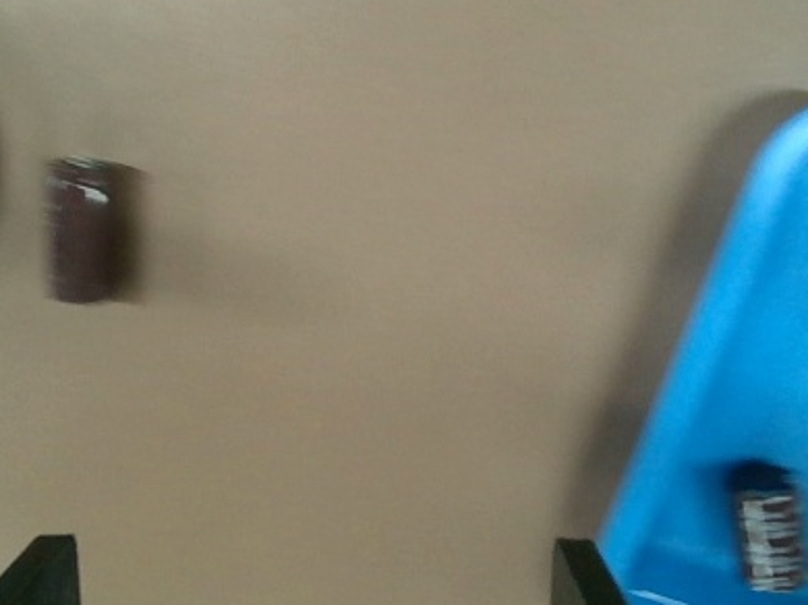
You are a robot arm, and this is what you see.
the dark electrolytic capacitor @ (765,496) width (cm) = 2.6
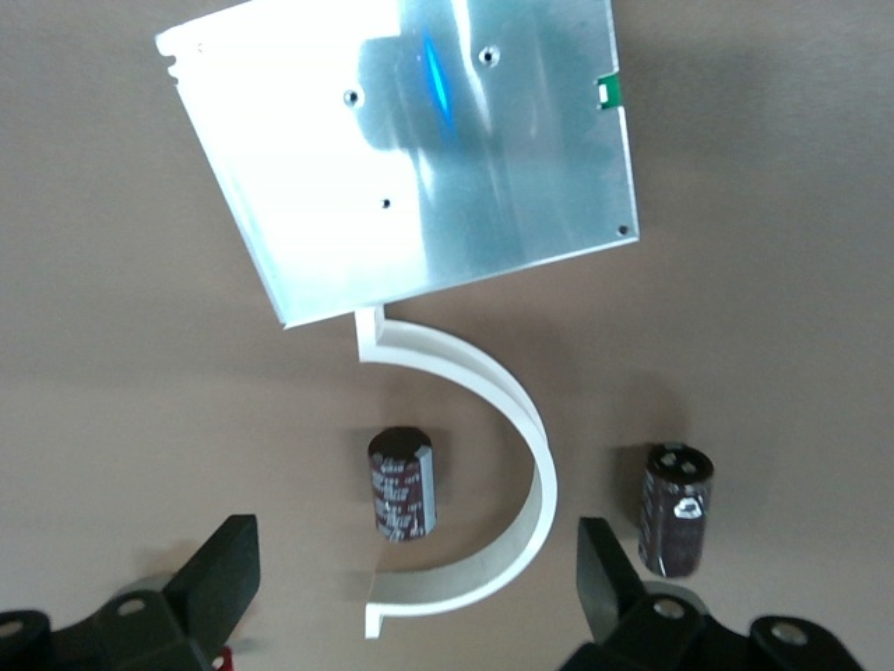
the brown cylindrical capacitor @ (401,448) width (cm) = 2.7
